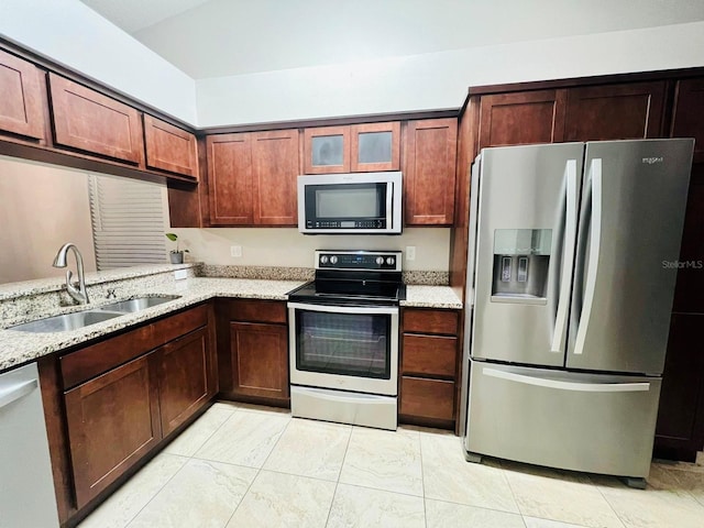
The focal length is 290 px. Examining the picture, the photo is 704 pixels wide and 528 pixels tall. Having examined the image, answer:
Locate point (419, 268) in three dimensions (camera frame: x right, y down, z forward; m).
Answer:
(0.57, 0.04, 2.50)

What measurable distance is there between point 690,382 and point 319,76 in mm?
3093

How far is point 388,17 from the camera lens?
6.90ft

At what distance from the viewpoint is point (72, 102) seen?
5.06 feet

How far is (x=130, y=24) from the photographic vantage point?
2.29 meters

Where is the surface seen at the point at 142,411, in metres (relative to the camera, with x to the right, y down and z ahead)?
(-1.15, 0.81, 1.62)

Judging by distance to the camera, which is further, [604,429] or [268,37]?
[268,37]

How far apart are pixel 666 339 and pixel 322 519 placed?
188 cm

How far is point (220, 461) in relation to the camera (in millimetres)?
1749

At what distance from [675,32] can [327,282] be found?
112 inches

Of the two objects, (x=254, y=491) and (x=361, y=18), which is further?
(x=361, y=18)

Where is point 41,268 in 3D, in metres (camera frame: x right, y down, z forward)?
(-3.33, 0.05, 3.16)

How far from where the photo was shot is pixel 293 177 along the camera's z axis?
2330 millimetres

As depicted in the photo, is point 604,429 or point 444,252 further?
point 444,252

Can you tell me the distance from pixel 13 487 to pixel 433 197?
249 cm

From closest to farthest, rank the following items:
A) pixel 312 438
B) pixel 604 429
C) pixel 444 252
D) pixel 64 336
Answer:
1. pixel 64 336
2. pixel 604 429
3. pixel 312 438
4. pixel 444 252

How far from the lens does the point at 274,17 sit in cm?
224

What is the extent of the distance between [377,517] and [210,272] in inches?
93.9

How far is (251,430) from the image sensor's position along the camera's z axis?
2023mm

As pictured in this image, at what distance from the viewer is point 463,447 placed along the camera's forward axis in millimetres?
1827

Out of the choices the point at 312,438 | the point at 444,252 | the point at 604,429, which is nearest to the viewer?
the point at 604,429

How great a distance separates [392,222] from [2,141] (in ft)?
6.59

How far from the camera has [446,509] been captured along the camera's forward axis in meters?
1.45
